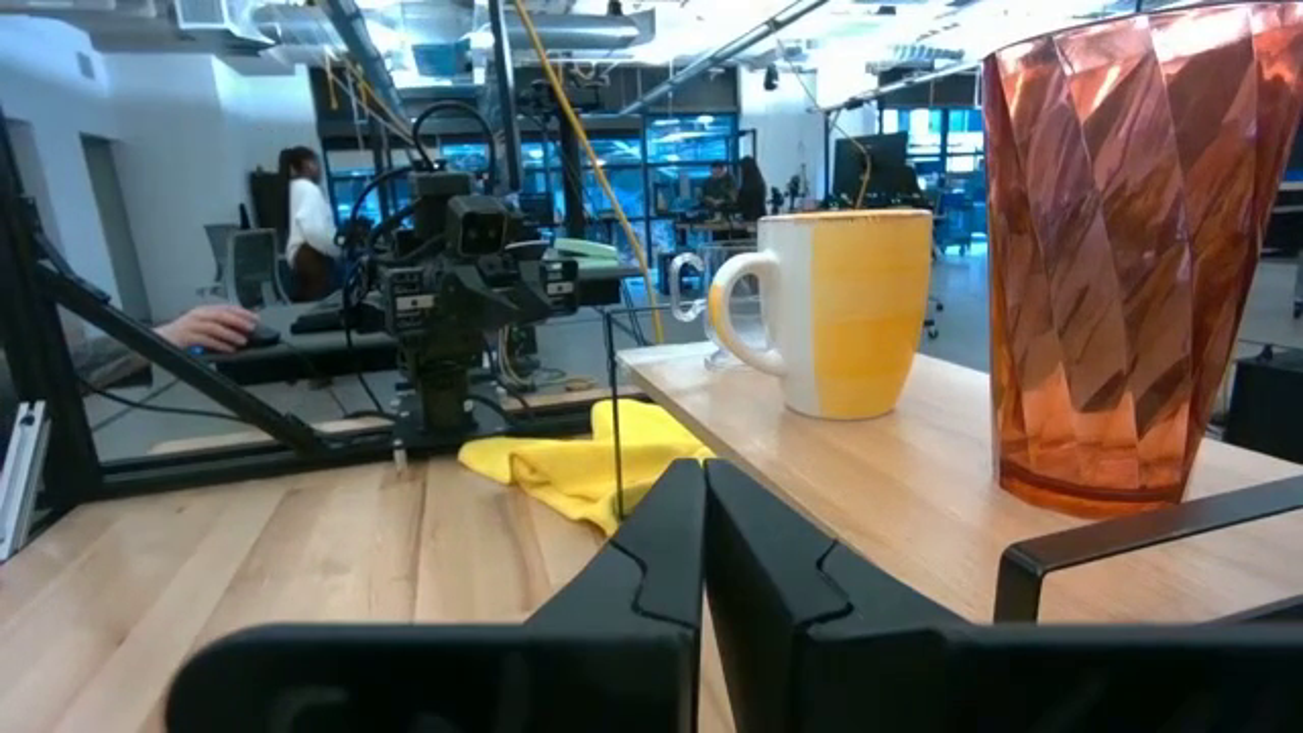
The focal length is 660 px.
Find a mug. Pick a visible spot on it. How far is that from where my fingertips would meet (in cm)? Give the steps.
Where the fingertips would meet: pixel (709, 484), depth ≈ 10.9 cm
Mug: pixel (839, 265), depth ≈ 30.2 cm
Ahead = object depth - fingertip depth = 30.2 - 10.9 = 19.3 cm
Right of the fingertips ≈ 7.8 cm
Down from the fingertips ≈ -6.7 cm
Distance = sqrt(ahead^2 + right^2 + down^2) = sqrt(19.3^2 + 7.8^2 + (-6.7)^2) = 21.9 cm
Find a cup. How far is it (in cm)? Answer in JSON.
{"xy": [740, 302], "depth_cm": 35.3}
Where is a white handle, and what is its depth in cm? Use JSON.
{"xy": [758, 263], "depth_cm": 32.5}
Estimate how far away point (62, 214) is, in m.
4.669
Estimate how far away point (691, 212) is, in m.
5.567
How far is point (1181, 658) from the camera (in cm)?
3.6
